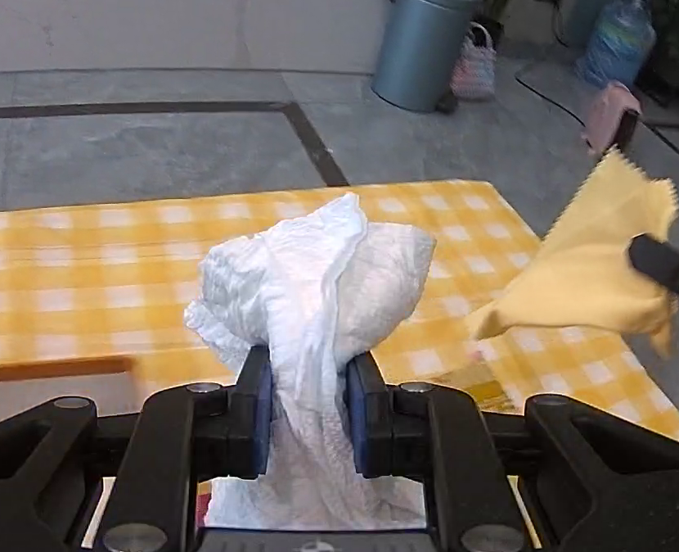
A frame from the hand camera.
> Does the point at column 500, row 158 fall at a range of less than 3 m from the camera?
yes
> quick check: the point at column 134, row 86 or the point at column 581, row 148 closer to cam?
Comparing the point at column 134, row 86 with the point at column 581, row 148, the nearer to the camera is the point at column 134, row 86.
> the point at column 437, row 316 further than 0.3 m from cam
yes
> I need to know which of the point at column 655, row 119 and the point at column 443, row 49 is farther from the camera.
Looking at the point at column 655, row 119 and the point at column 443, row 49, the one further back is the point at column 655, row 119.
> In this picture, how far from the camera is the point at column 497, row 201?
The camera sees the point at column 497, row 201 at a depth of 0.75 m.
